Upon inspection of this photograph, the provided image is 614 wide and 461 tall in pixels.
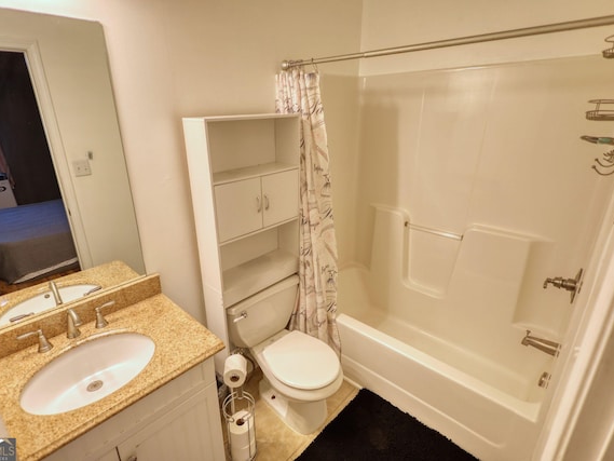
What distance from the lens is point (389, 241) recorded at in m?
2.42

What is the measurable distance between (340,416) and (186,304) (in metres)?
1.08

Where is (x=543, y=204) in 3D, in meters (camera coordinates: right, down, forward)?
(1.28, -0.14, 1.78)

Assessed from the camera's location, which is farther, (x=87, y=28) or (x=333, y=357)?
(x=333, y=357)

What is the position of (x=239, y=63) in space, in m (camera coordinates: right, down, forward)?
(-0.34, -0.82, 1.53)

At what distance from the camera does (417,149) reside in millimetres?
2179

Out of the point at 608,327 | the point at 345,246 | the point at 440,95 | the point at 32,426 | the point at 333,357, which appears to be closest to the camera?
the point at 608,327

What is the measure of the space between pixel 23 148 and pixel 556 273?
2553 mm

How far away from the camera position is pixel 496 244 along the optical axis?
1942 mm

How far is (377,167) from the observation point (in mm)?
2405

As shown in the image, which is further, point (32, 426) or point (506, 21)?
point (506, 21)

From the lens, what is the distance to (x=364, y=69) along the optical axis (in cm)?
226

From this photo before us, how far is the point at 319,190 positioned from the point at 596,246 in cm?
119

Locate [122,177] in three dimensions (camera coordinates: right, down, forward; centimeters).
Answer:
(-78, -22, 130)

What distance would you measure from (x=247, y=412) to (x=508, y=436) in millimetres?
1214

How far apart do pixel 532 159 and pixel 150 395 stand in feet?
6.91

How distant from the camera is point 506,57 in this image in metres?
1.76

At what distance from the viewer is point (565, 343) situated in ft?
3.49

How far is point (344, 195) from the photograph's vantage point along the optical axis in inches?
98.0

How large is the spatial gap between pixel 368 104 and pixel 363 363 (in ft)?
5.80

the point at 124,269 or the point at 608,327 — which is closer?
the point at 608,327

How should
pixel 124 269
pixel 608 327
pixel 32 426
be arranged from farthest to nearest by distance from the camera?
pixel 124 269
pixel 32 426
pixel 608 327

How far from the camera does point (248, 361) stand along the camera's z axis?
1994 mm
